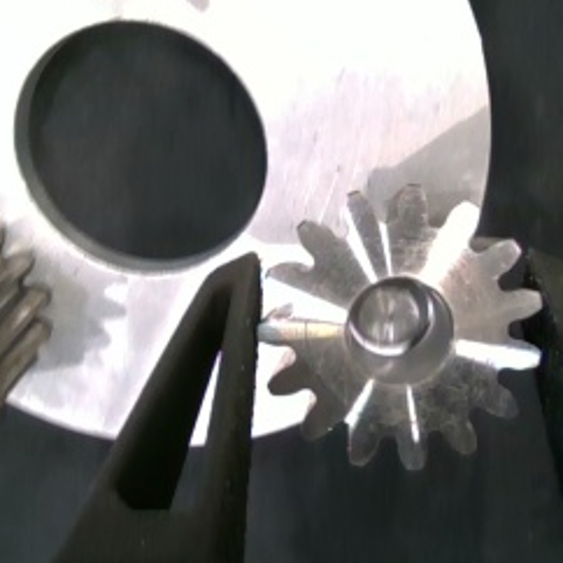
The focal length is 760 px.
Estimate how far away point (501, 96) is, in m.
0.146
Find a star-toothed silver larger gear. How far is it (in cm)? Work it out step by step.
Pixel: (394, 326)
Opposite edges: (398, 191), (398, 452)
Apparent size = 452 - 191 = 261 px
Real size ≈ 3.7 cm
Distance = focal length · real size / apparent size = 760 · 3.7 / 261 = 10.8 cm
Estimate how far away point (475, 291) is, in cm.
10.5
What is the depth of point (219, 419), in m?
0.088
